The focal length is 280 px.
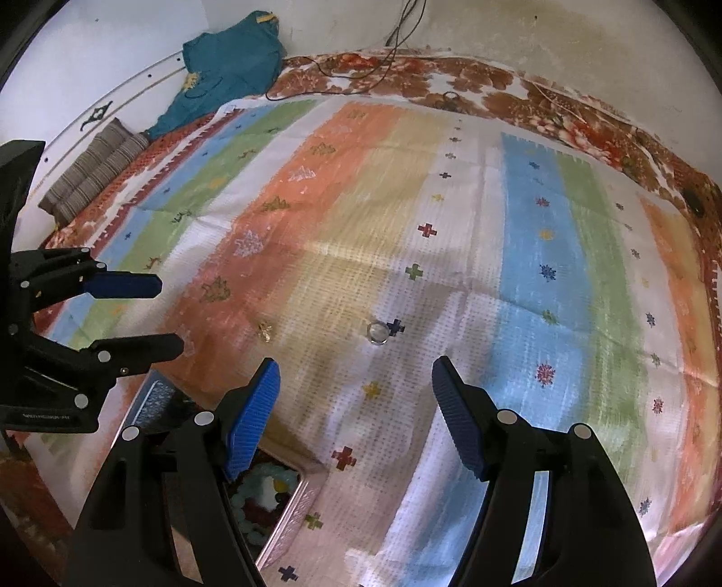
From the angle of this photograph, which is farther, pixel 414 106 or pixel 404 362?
pixel 414 106

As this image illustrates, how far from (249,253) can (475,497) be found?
0.321 m

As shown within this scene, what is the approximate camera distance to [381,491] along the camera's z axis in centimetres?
16.3

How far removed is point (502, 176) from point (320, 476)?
415mm

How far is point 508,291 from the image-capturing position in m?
0.241

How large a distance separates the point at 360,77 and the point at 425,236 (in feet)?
1.929

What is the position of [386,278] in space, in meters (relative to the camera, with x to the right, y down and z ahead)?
(0.024, -0.016, 0.258)

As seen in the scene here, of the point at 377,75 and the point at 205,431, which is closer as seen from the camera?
the point at 205,431

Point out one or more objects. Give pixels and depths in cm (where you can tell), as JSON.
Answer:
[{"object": "teal cloth", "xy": [226, 63]}, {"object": "ring", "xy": [377, 333]}, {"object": "tin", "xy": [289, 510], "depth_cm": 11.5}, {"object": "striped cushion", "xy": [86, 170]}]

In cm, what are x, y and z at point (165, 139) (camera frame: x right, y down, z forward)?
(-55.5, -44.3, 54.9)

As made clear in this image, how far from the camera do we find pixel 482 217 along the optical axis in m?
0.292

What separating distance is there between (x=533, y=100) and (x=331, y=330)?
0.711 m

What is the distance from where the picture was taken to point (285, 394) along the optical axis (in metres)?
0.212

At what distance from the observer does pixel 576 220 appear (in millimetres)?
290

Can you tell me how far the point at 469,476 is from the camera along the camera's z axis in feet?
0.536

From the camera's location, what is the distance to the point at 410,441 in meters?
0.182

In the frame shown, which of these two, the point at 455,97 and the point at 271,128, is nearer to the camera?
the point at 271,128

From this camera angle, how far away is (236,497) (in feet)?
0.528
